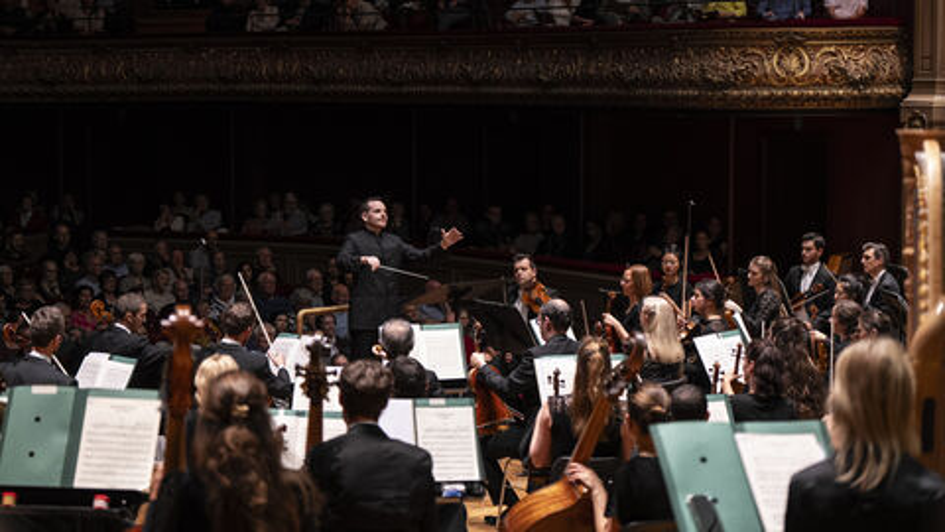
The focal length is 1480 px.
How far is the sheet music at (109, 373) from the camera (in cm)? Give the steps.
Edges: (77, 370), (133, 372)
Real span ≈ 28.4 cm
Span in the image = √((133 − 77)² + (372 − 370)²) = 56 px
Depth = focal length × real span / span in the image = 1480 × 28.4 / 56 = 750.6 cm
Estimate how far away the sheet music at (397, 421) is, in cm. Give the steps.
Edges: (407, 398), (407, 443)
Real span ≈ 18.7 cm
Span in the image = 443 − 398 = 45 px
Depth = focal length × real span / span in the image = 1480 × 18.7 / 45 = 615.0 cm
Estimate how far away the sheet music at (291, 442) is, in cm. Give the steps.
Edges: (288, 409), (288, 467)
Real span ≈ 24.1 cm
Span in the image = 467 − 409 = 58 px
Depth = focal length × real span / span in the image = 1480 × 24.1 / 58 = 615.0 cm
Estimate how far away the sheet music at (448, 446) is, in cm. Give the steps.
Edges: (447, 398), (447, 484)
Real span ≈ 36.2 cm
Span in the image = 484 − 398 = 86 px
Depth = focal length × real span / span in the image = 1480 × 36.2 / 86 = 623.0 cm
